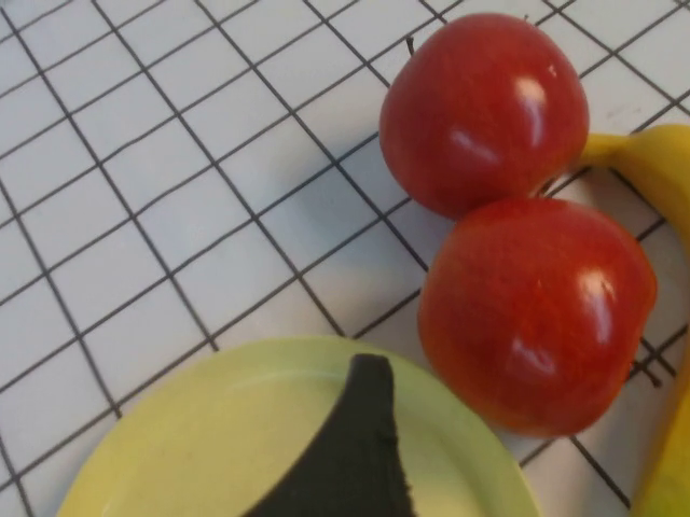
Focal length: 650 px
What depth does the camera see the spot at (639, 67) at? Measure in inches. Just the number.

12.3

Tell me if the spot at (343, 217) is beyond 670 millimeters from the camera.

No

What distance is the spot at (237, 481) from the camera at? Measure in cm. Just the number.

26.2

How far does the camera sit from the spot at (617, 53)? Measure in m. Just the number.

0.320

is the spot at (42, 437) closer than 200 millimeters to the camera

No

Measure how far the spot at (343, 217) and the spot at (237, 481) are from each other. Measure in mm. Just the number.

126

